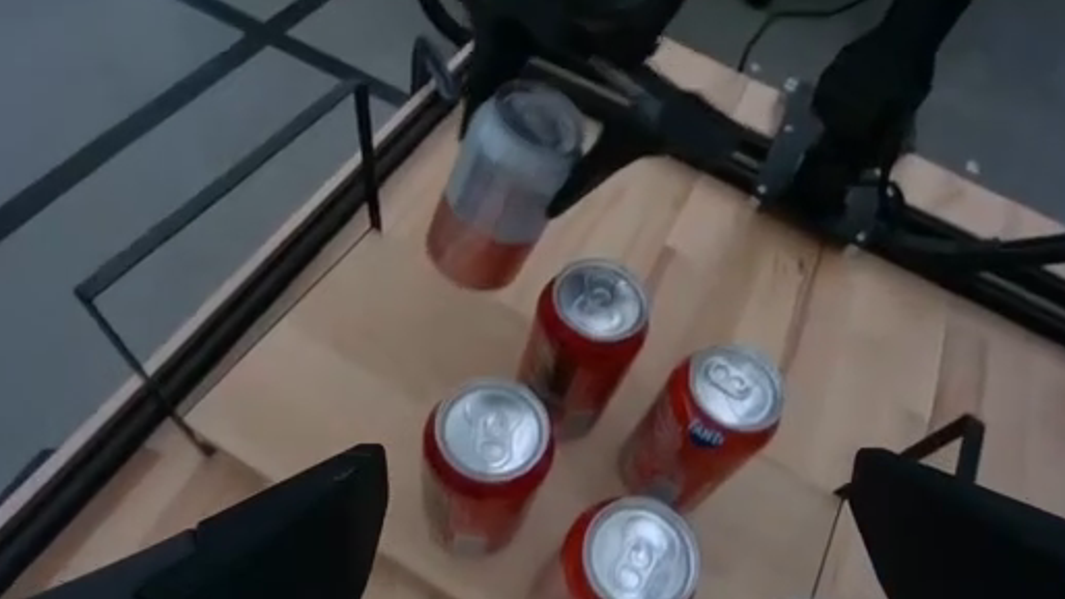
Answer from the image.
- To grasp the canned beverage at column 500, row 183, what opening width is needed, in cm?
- Around 6.0 centimeters
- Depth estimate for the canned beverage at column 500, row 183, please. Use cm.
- Around 36.2 centimeters
